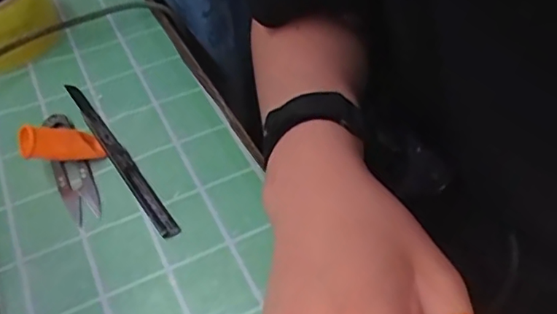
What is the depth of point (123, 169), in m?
0.386
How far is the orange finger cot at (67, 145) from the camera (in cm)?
38.5
